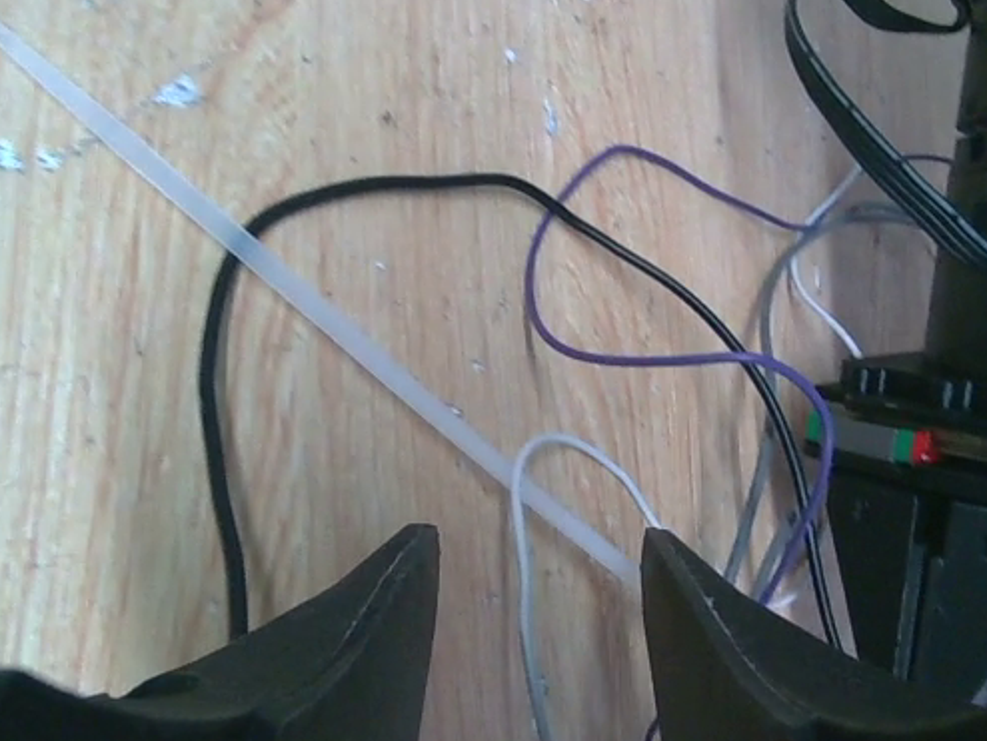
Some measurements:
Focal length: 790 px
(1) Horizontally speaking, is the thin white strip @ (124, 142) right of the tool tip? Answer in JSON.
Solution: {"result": false}
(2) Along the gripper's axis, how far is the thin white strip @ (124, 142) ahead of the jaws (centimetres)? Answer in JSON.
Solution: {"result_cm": 3.9}
